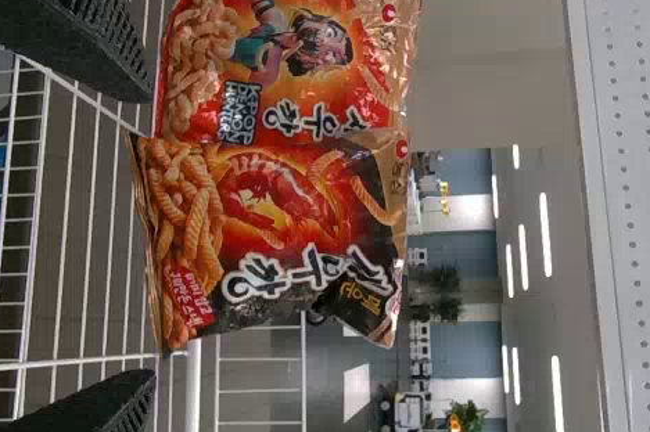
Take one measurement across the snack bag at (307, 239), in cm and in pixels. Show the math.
True span ≈ 18.8 cm
Opposite edges: (148, 243), (404, 238)
Apparent span = √((404 − 148)² + (243 − 238)²) = 256 px
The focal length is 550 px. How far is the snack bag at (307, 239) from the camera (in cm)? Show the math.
Distance = focal length × true span / apparent span = 550 × 18.8 / 256 = 40.4 cm
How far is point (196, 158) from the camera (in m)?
0.382
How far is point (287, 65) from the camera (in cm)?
42.9
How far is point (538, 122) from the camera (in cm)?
201.7
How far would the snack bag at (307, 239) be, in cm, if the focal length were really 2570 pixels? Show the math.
Distance = focal length × true span / apparent span = 2570 × 18.8 / 256 = 188.7 cm
